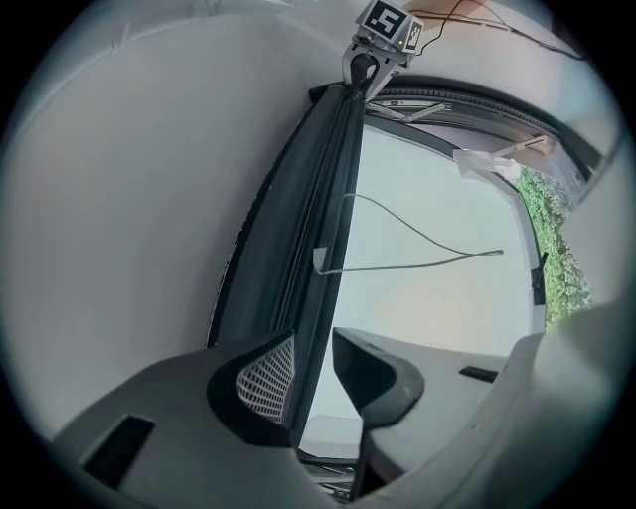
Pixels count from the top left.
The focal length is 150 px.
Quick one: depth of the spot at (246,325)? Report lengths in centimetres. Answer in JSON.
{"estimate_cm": 13.3}
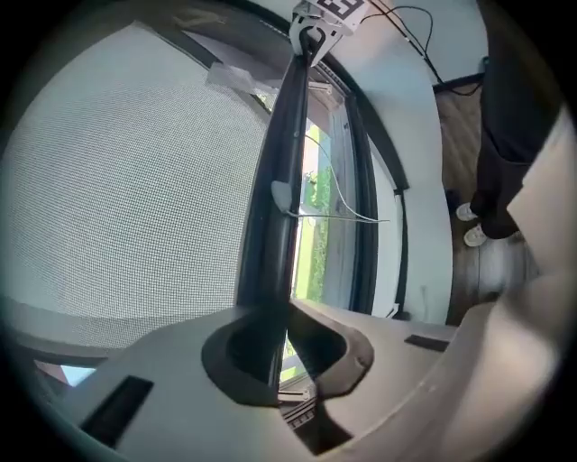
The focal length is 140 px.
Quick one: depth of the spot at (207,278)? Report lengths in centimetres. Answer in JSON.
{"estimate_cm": 30.1}
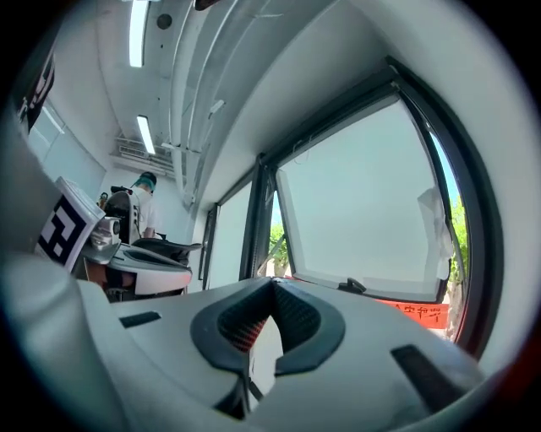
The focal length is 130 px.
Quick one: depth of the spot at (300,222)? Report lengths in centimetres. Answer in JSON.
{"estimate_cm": 75.2}
